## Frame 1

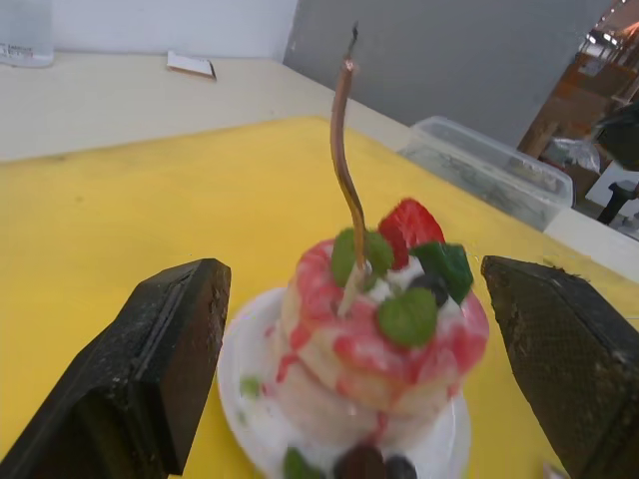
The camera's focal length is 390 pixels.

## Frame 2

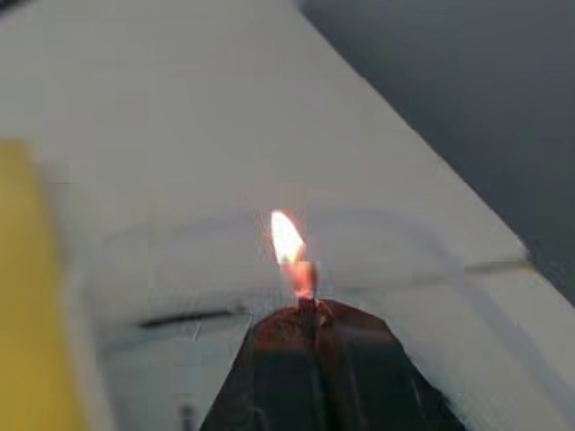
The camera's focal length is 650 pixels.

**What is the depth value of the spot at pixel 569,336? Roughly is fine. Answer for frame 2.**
32 centimetres

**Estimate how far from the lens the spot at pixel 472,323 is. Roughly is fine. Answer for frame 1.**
14 centimetres

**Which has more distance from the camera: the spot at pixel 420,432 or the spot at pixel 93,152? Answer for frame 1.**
the spot at pixel 93,152

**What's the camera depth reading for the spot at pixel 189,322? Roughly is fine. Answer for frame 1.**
7 centimetres

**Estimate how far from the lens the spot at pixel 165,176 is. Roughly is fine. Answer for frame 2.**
35 centimetres

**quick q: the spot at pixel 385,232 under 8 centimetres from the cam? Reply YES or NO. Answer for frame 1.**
NO

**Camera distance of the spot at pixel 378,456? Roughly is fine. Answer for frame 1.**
14 centimetres

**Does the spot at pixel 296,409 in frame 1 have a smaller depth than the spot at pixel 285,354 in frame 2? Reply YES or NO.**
NO

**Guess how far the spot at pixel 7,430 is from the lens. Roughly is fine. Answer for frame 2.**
20 centimetres

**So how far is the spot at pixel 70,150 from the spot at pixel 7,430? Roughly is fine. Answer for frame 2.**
19 centimetres

